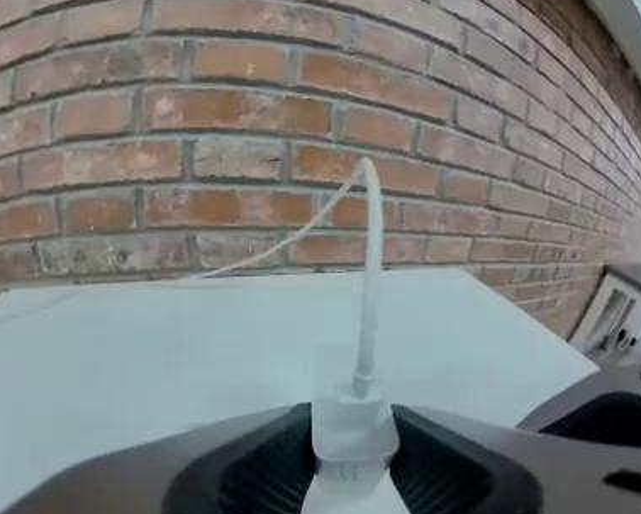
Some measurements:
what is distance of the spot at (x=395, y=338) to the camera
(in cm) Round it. Roughly 27cm from the viewpoint.
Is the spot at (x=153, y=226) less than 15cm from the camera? no
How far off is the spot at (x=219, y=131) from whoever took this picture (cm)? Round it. 29cm, roughly.
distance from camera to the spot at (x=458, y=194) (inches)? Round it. Roughly 16in.
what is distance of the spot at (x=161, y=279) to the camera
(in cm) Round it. Depth: 34cm.
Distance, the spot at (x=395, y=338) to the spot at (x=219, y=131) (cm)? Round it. approx 32cm
